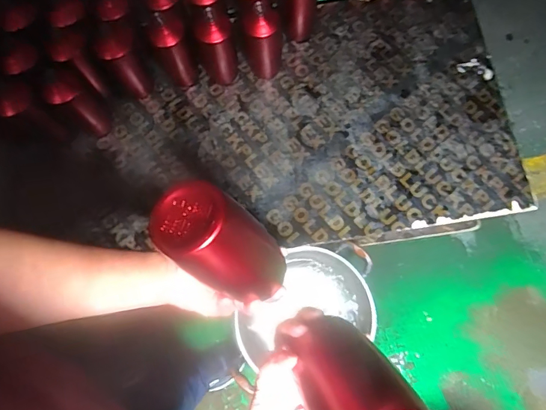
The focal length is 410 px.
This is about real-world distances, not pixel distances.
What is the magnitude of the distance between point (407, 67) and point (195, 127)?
0.529 meters

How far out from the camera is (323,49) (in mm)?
1017

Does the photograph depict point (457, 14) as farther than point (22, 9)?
Yes

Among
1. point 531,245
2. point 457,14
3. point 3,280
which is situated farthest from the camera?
point 531,245

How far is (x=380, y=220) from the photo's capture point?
917 mm

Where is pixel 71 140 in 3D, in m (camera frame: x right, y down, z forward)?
(-0.483, -0.154, 0.997)

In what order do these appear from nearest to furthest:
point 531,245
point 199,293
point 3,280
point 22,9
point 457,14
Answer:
point 3,280, point 199,293, point 22,9, point 457,14, point 531,245

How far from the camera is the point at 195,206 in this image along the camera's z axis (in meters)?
0.364

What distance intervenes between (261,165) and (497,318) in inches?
31.72

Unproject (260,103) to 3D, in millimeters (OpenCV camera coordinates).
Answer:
(-29, -243, 994)

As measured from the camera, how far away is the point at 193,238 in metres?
0.346

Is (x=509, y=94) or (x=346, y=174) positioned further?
(x=509, y=94)

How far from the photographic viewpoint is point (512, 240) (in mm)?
1213

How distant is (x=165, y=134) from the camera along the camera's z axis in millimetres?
977

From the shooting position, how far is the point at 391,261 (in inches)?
48.37

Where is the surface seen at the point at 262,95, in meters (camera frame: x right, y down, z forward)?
(-0.025, -0.264, 0.999)

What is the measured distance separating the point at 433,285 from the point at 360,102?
1.949 ft

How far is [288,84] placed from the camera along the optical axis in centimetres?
100.0

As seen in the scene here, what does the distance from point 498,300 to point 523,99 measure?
646mm

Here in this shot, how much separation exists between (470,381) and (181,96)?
3.460 feet

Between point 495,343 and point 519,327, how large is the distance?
0.085 metres

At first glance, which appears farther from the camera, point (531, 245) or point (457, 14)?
point (531, 245)

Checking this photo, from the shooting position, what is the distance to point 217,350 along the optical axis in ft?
3.466
